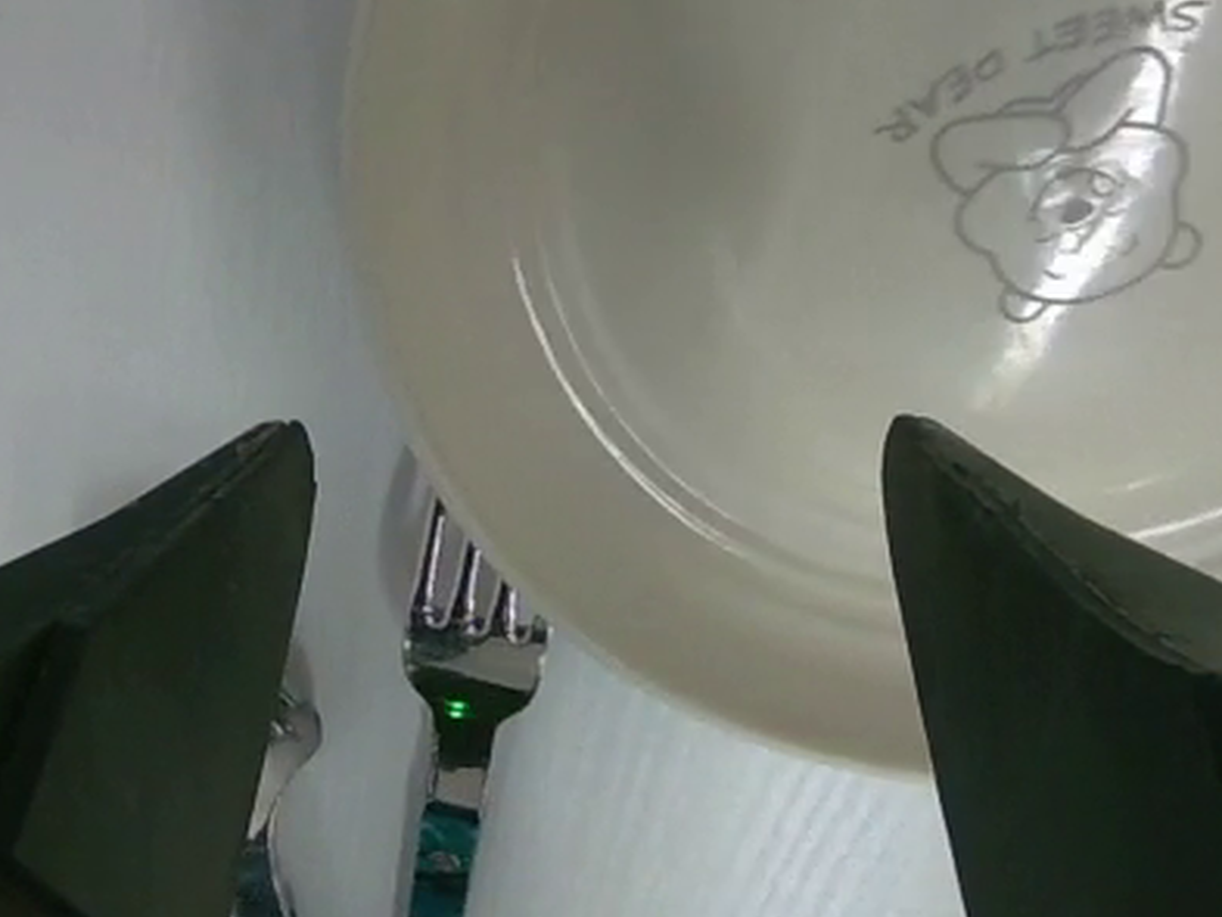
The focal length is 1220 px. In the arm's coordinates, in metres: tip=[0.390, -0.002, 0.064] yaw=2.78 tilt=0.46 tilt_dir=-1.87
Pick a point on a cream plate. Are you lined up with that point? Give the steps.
Cream plate: at (974, 144)
Where the gripper would land: (605, 297)
Gap right in the image ≈ 0.054 m
Gap up in the image ≈ 0.026 m
Image right, in the arm's axes = (cos(yaw), sin(yaw)) = (cos(2.78), sin(2.78)) = (-0.935, 0.354)
Image up, in the arm's axes = (-sin(yaw), cos(yaw)) = (-0.354, -0.935)
Move = gap right × image right + gap up × image up = 0.054 × (-0.935, 0.354) + 0.026 × (-0.354, -0.935) = (-0.060, -0.005) m
Target = tip + move = (0.390, -0.002) + (-0.060, -0.005) = (0.330, -0.007) m
Length of the move = √((-0.060)² + (-0.005)²) = 0.060 m
Lined up (within 0.02 m)? 0.060 ≥ 0.02, so no
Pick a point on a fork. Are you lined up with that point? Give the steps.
Fork: at (452, 638)
Where the gripper would land: (605, 297)
Gap right in the image ≈ -0.026 m
Gap up in the image ≈ -0.060 m
Image right, in the arm's axes = (cos(yaw), sin(yaw)) = (cos(2.78), sin(2.78)) = (-0.935, 0.354)
Image up, in the arm's axes = (-sin(yaw), cos(yaw)) = (-0.354, -0.935)
Move = gap right × image right + gap up × image up = -0.026 × (-0.935, 0.354) + (-0.060) × (-0.354, -0.935) = (0.046, 0.047) m
Target = tip + move = (0.390, -0.002) + (0.046, 0.047) = (0.436, 0.045) m
Length of the move = √(0.046² + 0.047²) = 0.066 m
Lined up (within 0.02 m)? 0.066 ≥ 0.02, so no
